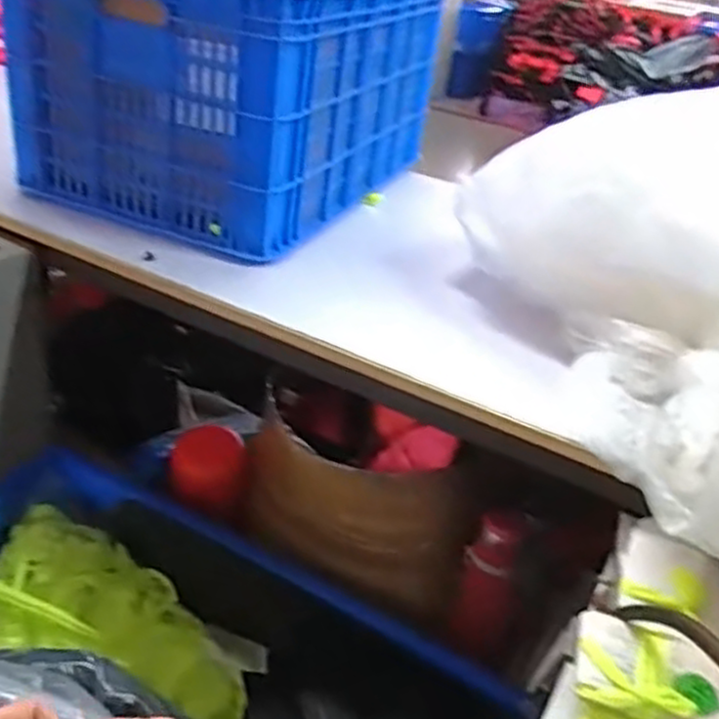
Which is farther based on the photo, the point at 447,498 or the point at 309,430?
the point at 309,430

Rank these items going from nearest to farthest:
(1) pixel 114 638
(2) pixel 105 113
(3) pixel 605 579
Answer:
(3) pixel 605 579 < (2) pixel 105 113 < (1) pixel 114 638

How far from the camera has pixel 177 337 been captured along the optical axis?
1160 mm

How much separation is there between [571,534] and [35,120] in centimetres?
95.1

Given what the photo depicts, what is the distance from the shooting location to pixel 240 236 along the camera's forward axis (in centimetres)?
91.8

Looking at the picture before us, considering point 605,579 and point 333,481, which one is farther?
point 333,481

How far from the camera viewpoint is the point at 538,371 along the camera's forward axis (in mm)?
775

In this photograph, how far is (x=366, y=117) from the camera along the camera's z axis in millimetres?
1039

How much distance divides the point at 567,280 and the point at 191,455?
0.571m

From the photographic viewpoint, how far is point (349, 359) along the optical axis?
0.778 m

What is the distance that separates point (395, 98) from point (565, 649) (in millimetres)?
798

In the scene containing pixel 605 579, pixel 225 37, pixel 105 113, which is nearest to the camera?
pixel 605 579

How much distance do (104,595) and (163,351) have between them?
1.217 feet

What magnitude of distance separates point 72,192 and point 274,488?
472 mm

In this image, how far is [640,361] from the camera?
75.7 cm

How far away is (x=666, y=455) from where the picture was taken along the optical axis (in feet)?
2.038

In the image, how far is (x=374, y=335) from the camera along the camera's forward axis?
0.922m

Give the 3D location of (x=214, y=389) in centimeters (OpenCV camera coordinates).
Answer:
(-26.0, 5.3, 138.6)

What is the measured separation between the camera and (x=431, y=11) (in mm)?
1118

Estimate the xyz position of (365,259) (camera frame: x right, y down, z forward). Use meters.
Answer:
(0.008, -0.130, 1.003)

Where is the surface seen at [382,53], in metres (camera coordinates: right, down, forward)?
(0.031, -0.413, 1.032)

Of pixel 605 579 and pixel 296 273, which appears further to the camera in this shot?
pixel 296 273

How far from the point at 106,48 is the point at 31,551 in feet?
2.121
